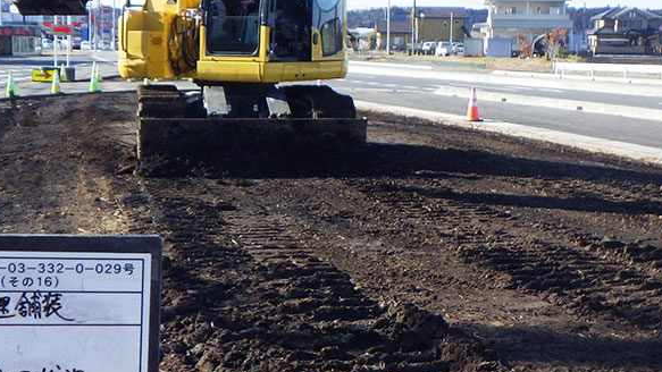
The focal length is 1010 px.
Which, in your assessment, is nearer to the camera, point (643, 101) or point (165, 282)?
point (165, 282)

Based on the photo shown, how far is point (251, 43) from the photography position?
13.7 m

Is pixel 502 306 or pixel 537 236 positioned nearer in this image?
pixel 502 306

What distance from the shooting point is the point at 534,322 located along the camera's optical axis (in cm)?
621

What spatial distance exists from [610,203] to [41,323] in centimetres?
914

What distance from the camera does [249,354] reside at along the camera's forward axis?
5504mm

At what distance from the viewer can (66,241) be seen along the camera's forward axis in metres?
2.31

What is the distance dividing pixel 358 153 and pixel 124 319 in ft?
36.6

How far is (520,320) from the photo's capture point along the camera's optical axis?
6.26m

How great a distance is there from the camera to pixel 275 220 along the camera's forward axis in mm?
9639

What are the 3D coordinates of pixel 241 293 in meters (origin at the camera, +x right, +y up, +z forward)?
(-0.60, -0.71, 6.76)

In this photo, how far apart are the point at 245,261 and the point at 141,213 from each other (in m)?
2.34

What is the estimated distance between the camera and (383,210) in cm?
1028

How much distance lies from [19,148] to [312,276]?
981 cm

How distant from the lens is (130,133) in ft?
60.2

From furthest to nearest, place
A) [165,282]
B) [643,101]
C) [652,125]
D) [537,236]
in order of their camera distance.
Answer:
[643,101], [652,125], [537,236], [165,282]

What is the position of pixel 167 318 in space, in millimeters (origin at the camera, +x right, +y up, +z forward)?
(-987, -797, 6123)

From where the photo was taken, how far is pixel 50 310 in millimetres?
2361

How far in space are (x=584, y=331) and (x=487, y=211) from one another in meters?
4.27

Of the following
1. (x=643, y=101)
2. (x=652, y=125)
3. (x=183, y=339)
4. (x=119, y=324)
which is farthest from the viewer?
(x=643, y=101)

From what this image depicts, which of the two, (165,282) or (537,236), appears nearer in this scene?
(165,282)

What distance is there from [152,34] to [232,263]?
7.45 meters

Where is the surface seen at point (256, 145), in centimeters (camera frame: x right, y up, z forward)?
(-98, 53, 1317)
